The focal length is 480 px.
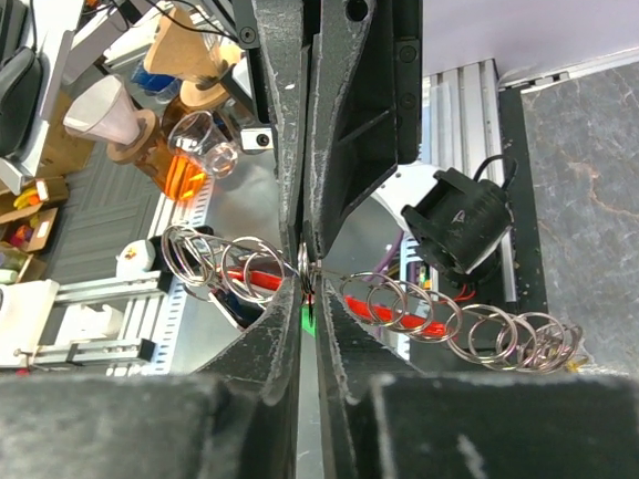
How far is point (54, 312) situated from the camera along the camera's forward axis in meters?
0.845

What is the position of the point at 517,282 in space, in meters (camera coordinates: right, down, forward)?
(0.216, 0.047, 0.521)

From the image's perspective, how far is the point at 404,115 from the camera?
0.187 metres

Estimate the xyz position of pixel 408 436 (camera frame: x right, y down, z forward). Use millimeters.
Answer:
(6, 13, 31)

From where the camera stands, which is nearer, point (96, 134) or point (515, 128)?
point (515, 128)

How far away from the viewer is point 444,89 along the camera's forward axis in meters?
0.684

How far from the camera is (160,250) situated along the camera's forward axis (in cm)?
78.9

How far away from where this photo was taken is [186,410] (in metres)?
0.032

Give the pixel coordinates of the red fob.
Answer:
(381, 311)

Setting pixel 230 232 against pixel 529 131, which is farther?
pixel 230 232

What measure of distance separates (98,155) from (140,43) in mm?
1827

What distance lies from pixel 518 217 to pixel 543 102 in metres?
0.167

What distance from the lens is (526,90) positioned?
62.3 cm

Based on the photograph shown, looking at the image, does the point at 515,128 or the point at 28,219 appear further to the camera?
the point at 28,219

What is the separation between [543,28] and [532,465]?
2.320ft

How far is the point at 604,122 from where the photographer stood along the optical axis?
0.551 meters

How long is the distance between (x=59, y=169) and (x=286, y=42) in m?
2.921

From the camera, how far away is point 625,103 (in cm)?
55.0
